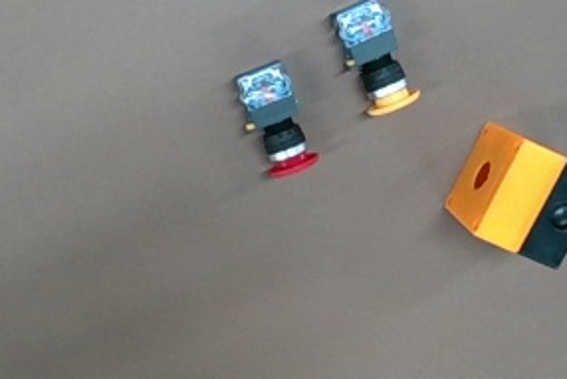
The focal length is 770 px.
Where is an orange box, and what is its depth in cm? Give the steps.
Location: (518, 193)
Edges: (497, 246), (547, 147)
Size in pixels = √((547 - 497)² + (246 - 147)²) = 111 px
Real size ≈ 7.2 cm
Depth = focal length × real size / size in pixels = 770 × 7.2 / 111 = 49.9 cm
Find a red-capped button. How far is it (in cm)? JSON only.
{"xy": [276, 120], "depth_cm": 53.0}
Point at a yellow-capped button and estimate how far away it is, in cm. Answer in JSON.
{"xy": [377, 54], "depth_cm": 52.3}
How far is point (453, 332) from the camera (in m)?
0.607
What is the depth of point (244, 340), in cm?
60.2
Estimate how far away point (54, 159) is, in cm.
56.1
